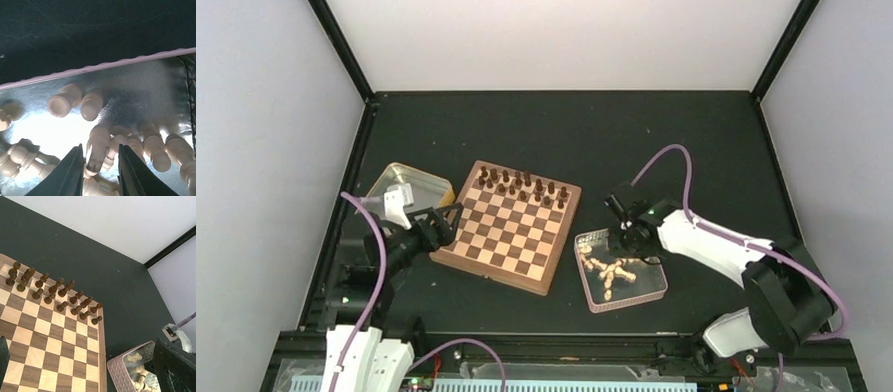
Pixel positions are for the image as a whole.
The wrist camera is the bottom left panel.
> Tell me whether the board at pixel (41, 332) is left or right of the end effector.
left
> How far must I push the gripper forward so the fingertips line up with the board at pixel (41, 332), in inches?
6.7 in
